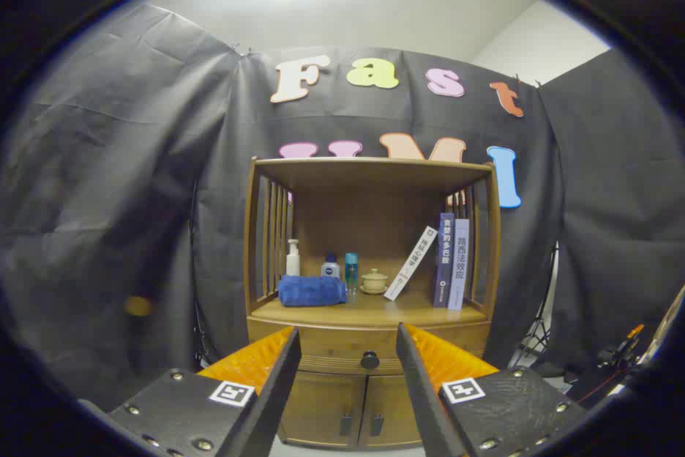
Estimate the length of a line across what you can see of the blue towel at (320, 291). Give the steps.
Real size ≈ 16.8 cm
Edge pixels: (278, 291), (345, 291)
Apparent size = 345 - 278 = 67 px
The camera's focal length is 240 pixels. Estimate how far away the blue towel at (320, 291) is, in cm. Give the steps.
Distance from the camera = focal length × real size / apparent size = 240 × 16.8 / 67 = 60.2 cm
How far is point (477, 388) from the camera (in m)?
0.062
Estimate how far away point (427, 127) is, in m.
0.863
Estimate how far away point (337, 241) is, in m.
0.812
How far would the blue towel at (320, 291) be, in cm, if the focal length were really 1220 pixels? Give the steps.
Distance from the camera = focal length × real size / apparent size = 1220 × 16.8 / 67 = 305.9 cm
